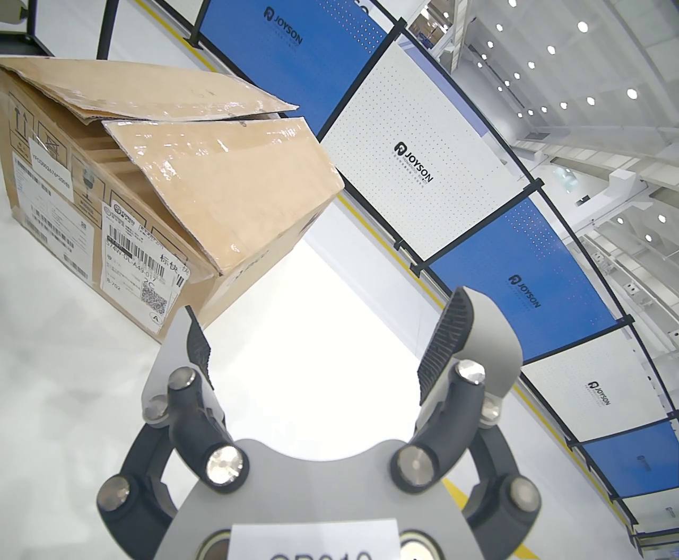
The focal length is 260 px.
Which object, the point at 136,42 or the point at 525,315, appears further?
the point at 525,315

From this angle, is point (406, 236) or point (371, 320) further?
point (406, 236)

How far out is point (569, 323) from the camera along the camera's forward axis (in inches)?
89.98

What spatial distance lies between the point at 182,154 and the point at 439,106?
2.306 m

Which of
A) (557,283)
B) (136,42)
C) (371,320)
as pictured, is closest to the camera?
(371,320)

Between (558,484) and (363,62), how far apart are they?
390.7 cm

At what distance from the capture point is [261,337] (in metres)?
0.356

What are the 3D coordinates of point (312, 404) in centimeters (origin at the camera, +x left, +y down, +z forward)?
(2.4, 16.7, 35.0)

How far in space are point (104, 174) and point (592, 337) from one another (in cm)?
341.6

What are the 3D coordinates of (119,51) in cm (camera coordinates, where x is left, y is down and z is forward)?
(130.6, -144.0, 142.8)

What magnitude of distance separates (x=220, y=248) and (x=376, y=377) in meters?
0.363

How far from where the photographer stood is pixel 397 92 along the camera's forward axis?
1.942 m

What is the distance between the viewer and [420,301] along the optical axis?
215.9 centimetres

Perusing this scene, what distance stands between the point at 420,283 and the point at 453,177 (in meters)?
0.953

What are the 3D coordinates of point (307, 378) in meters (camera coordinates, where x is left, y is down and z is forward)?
(0.032, 0.139, 0.366)

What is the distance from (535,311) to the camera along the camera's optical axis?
7.742 feet

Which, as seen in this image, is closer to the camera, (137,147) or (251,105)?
(137,147)

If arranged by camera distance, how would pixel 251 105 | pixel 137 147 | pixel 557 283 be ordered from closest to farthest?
pixel 137 147 → pixel 251 105 → pixel 557 283

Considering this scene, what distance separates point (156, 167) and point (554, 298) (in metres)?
3.005

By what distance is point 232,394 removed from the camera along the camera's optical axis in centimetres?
29.7

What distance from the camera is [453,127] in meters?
1.913

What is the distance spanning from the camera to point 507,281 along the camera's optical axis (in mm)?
2326

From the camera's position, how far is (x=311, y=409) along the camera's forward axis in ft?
1.133
